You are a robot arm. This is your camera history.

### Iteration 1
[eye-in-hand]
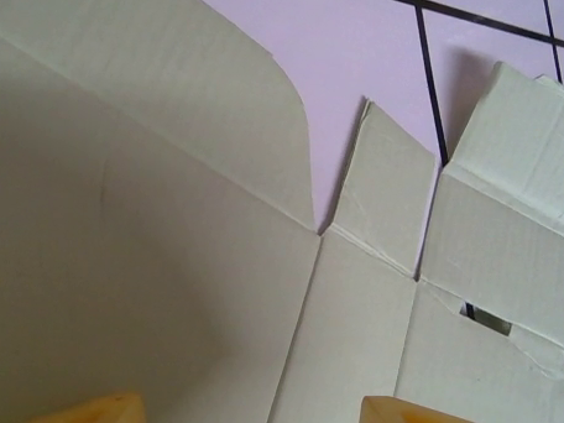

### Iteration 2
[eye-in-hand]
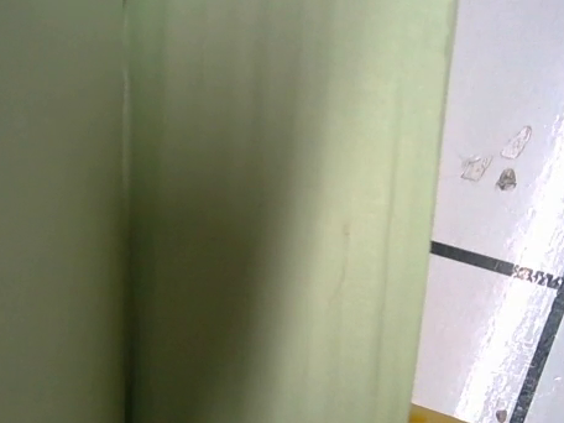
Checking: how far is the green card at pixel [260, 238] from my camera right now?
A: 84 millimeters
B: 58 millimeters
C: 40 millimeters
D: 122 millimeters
B
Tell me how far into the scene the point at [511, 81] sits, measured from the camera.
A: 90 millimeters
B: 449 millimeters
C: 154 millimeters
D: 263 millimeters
C
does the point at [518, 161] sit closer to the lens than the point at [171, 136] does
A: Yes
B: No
B
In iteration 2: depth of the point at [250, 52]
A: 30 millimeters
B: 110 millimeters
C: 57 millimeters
C
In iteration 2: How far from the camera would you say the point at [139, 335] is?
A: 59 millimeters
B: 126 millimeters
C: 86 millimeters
A
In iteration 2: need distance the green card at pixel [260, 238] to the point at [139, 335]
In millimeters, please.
19 millimeters
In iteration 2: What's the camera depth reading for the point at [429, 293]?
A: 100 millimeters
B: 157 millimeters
B
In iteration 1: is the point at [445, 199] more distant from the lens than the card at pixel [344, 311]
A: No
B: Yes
B
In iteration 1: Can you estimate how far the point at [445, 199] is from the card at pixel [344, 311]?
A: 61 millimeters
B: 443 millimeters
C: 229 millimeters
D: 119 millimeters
A
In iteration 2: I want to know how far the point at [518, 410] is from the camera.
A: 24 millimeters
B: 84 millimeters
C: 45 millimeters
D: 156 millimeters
D
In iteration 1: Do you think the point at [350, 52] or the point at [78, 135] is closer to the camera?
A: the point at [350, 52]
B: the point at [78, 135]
B
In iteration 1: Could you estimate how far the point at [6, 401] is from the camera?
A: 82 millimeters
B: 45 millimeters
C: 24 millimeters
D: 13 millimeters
A
